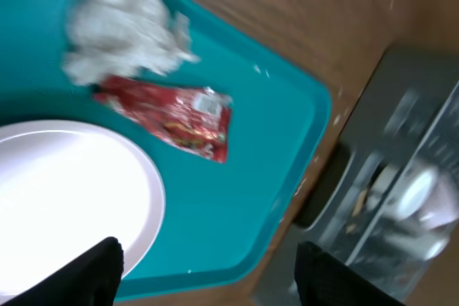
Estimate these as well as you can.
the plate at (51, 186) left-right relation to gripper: Left.
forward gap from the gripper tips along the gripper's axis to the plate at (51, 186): 0.117 m.
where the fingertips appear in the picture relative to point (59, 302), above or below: Above.
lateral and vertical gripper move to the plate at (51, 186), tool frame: 0.128 m left, 0.049 m down.
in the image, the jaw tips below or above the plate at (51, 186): Below.
